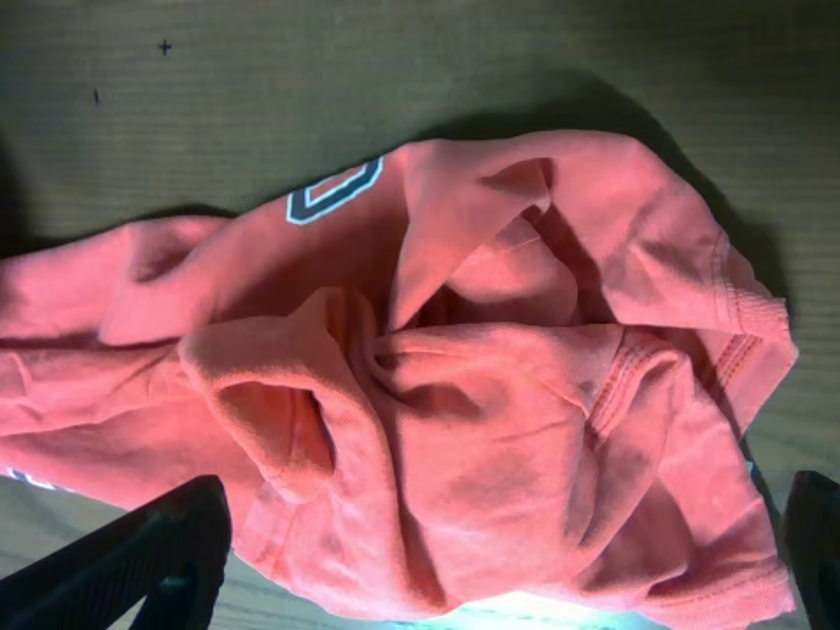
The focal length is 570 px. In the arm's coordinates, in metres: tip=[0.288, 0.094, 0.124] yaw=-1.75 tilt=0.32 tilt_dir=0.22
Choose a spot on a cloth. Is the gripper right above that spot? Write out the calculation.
Cloth: pixel (459, 352)
Spot straight below the gripper: (537, 387)
Error right in the picture ≈ -0.024 m
Error up in the picture ≈ 0.011 m
Picture right, in the arm's axes = (cos(yaw), sin(yaw)) = (cos(-1.75), sin(-1.75)) = (-0.178, -0.984)
Picture up, in the arm's axes = (-sin(yaw), cos(yaw)) = (0.984, -0.178)
Move = error right × picture right + error up × picture up = -0.024 × (-0.178, -0.984) + 0.011 × (0.984, -0.178) = (0.015, 0.022) m
Target = tip + move = (0.288, 0.094) + (0.015, 0.022) = (0.303, 0.116) m
Distance to move = √(0.015² + 0.022²) = 0.027 m
Lined up (within 0.02 m)? 0.027 ≥ 0.02, so no
